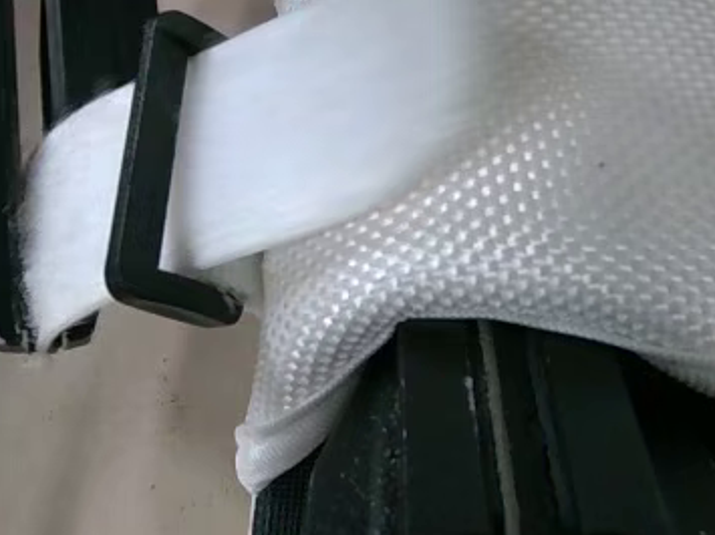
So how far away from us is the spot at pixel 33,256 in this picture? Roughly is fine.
9 cm
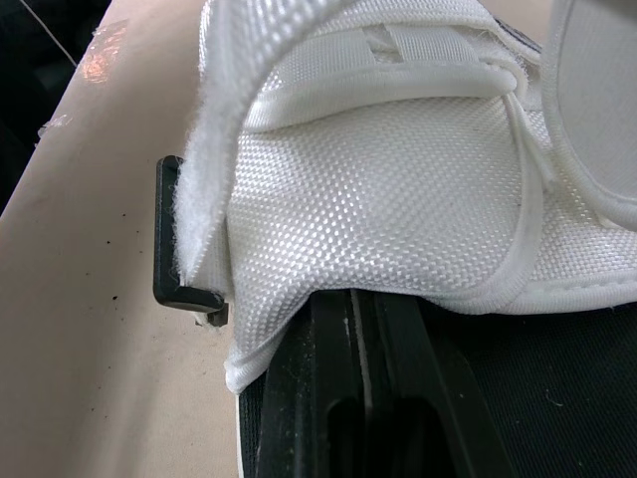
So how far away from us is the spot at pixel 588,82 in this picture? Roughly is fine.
7 cm
